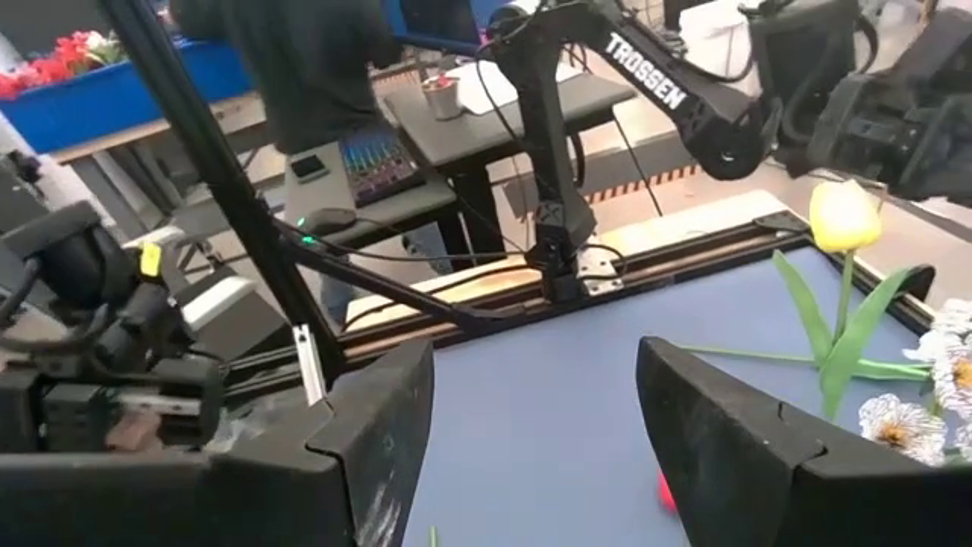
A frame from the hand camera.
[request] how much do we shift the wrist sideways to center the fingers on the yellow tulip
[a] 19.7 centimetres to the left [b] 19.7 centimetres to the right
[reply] [b] 19.7 centimetres to the right
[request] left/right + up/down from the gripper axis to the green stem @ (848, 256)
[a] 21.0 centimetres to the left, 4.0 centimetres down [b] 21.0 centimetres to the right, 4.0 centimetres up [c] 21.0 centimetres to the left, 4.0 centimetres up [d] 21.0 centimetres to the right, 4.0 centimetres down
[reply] [d] 21.0 centimetres to the right, 4.0 centimetres down
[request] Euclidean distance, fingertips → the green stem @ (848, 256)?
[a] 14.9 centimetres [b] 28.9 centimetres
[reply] [b] 28.9 centimetres
